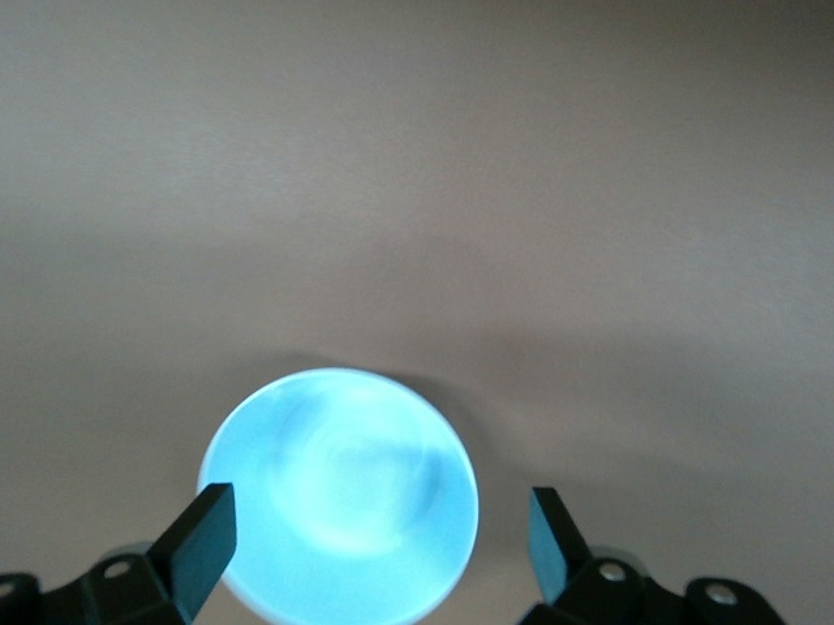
To reach the blue bowl at (x=352, y=475), the hand has to go left.
In the gripper's forward direction, the gap from the tips to the blue bowl at (x=352, y=475) measures nine centimetres.
